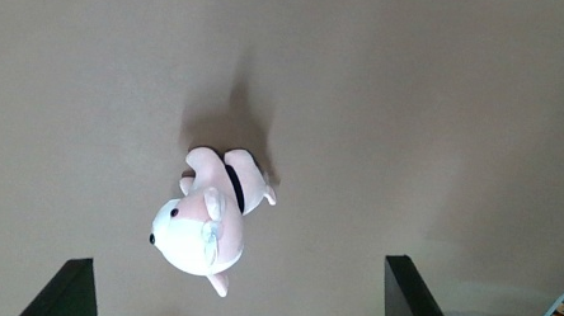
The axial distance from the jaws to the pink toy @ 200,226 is 0.400 m.
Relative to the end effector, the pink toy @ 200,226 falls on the left.
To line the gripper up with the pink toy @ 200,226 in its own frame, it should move 0.070 m left and 0.153 m down.
